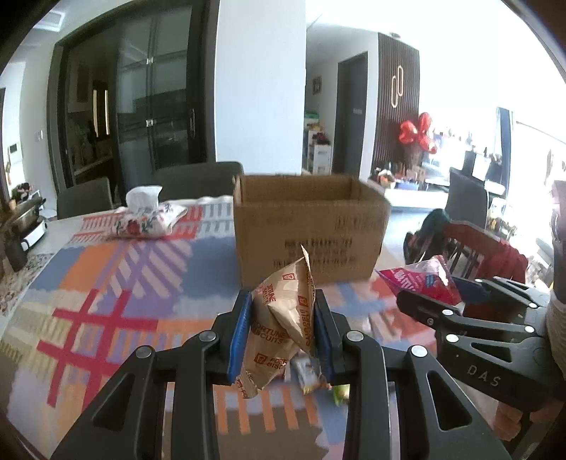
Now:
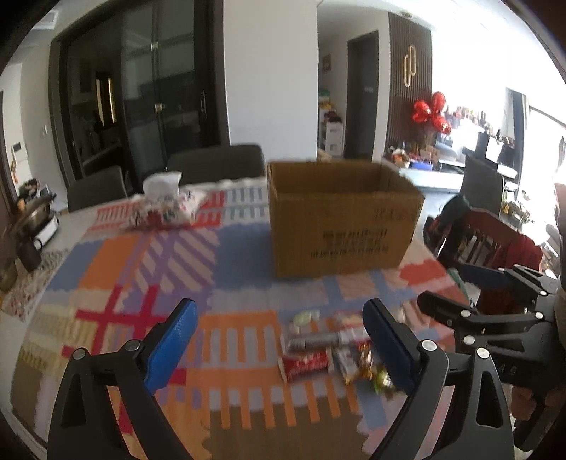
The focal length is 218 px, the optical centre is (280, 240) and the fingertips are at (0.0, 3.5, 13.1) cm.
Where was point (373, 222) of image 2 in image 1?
[336, 230]
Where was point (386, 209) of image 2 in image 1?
[349, 217]
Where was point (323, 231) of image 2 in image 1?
[285, 239]
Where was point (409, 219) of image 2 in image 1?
[376, 228]
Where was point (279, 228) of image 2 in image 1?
[240, 234]
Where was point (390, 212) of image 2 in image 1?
[354, 220]
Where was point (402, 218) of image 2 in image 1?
[367, 227]
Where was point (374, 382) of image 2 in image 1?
[334, 393]
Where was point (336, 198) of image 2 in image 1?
[296, 205]
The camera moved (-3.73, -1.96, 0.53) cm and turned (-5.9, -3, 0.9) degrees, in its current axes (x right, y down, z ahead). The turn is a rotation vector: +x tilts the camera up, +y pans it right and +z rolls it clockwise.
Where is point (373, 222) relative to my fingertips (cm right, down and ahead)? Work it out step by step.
Same point in image 1: (336, 230)
Lens distortion: too large to triangulate
Depth by eye ≈ 28.9 cm
Right of the camera ≈ 13.3 cm
Down from the camera ≈ -2.6 cm
From the fingertips = (right, down, depth) - fingertips = (13.3, -2.6, 28.9) - (0.0, 3.5, 13.1) = (13.3, -6.1, 15.8) cm
Would closing now pinch that exact spot? no
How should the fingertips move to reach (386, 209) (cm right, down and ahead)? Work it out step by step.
Same point in image 1: (349, 217)
Lens distortion: too large to triangulate
Depth by eye ≈ 27.7 cm
Right of the camera ≈ 14.9 cm
Down from the camera ≈ -4.4 cm
From the fingertips = (right, down, depth) - fingertips = (14.9, -4.4, 27.7) - (0.0, 3.5, 13.1) = (14.9, -7.9, 14.6) cm
Would closing now pinch that exact spot? no
